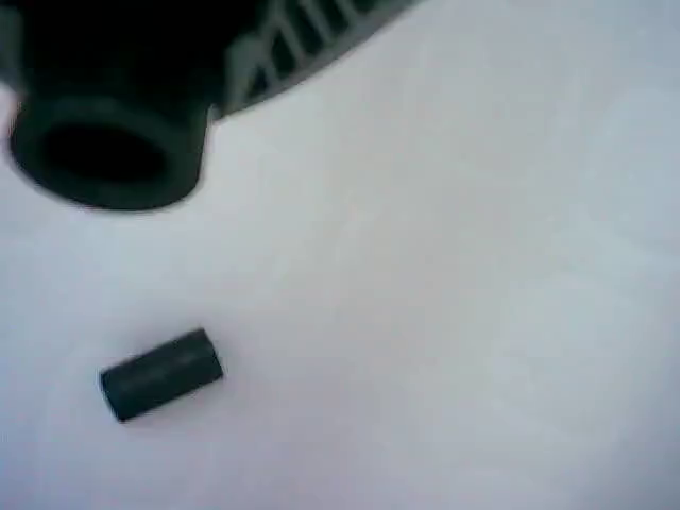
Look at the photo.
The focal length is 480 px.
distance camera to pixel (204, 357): 31.8 centimetres
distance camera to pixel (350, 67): 38.0 centimetres
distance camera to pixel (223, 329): 33.8 centimetres
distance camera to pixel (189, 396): 32.9 centimetres
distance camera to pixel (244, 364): 33.2 centimetres
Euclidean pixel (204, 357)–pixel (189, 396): 3.4 centimetres
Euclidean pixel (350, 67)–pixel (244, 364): 23.9 centimetres
